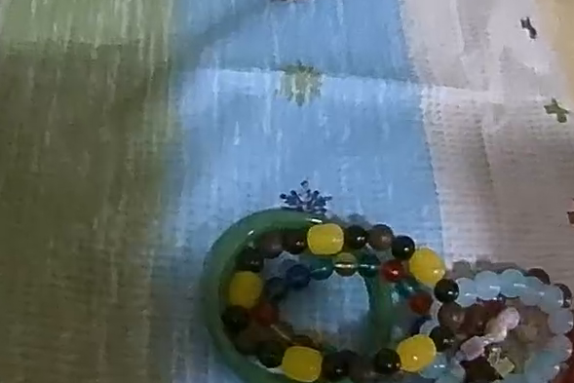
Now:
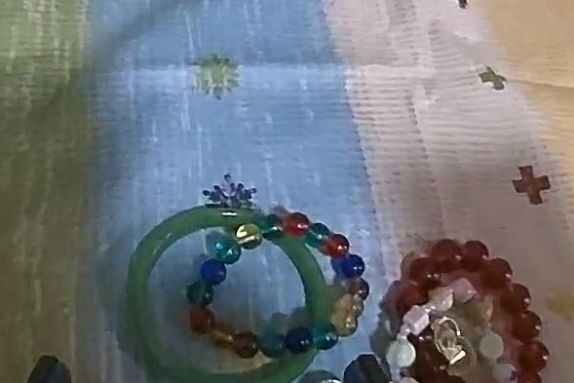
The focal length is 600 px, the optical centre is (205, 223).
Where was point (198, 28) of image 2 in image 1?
[283, 34]
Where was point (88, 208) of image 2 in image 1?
[168, 202]
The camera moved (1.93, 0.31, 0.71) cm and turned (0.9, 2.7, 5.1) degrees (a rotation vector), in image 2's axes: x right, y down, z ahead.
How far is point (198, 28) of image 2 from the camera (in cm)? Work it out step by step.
Match in image 1: (283, 34)
Lens distortion: too large to triangulate
Depth ≈ 26.9 cm
